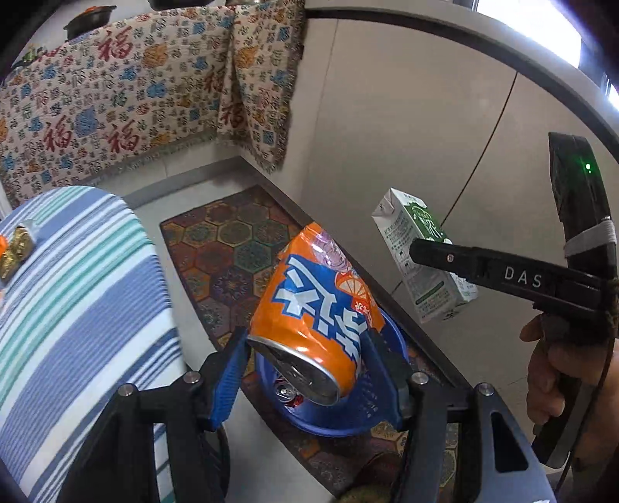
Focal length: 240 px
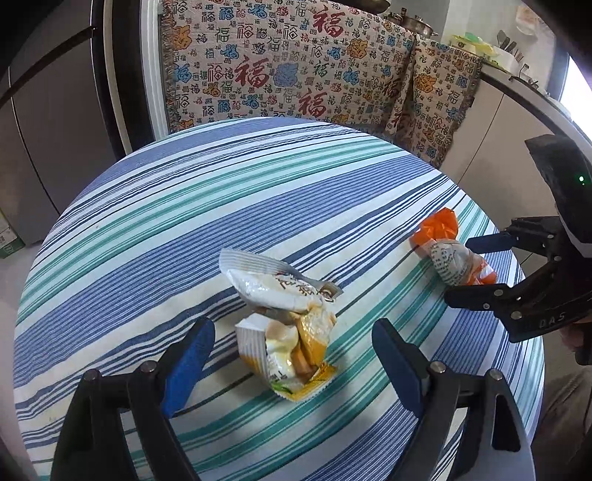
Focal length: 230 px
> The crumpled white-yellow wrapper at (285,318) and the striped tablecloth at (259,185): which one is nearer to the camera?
crumpled white-yellow wrapper
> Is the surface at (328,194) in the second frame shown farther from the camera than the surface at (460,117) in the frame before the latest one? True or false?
False.
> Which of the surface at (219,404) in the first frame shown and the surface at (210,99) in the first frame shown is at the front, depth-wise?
surface at (219,404) in the first frame shown
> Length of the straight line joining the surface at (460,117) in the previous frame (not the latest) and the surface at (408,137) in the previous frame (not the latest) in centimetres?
12.3
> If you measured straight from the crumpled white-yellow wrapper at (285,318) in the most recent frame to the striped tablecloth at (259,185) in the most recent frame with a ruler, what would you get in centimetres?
15.9
